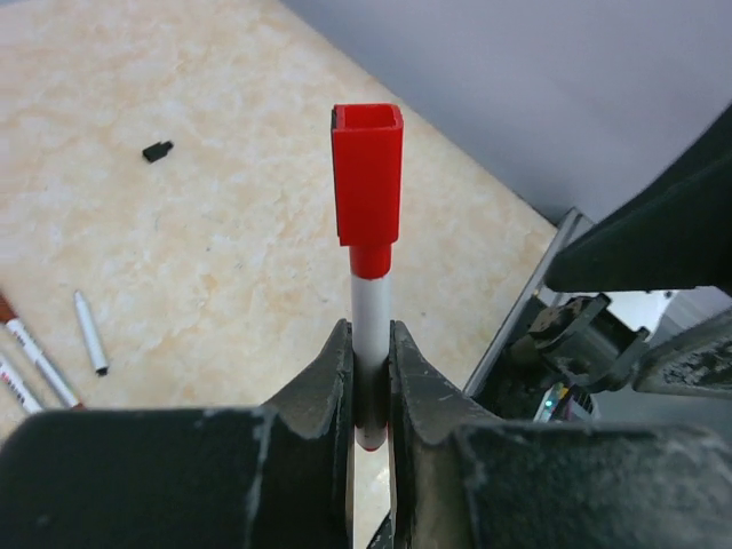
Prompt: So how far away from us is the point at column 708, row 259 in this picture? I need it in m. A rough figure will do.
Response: ~0.15 m

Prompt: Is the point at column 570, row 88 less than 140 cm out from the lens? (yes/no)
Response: yes

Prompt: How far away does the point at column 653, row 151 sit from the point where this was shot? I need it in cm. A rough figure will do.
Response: ~59 cm

